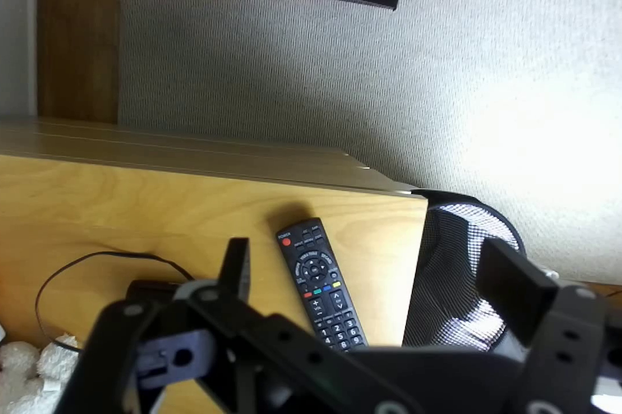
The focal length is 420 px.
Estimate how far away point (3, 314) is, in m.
0.48
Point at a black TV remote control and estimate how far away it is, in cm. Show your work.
Pixel: (309, 256)
Endpoints: (301, 295), (342, 279)
Apparent span = sqrt((342 - 301)^2 + (295 - 279)^2) = 44 px
Real span ≈ 4.7 cm
Depth = focal length * real span / apparent span = 420 * 4.7 / 44 = 44.9 cm
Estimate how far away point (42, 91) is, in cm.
114.2
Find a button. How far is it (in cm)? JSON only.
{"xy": [337, 295], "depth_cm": 44.3}
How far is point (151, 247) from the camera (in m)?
0.46
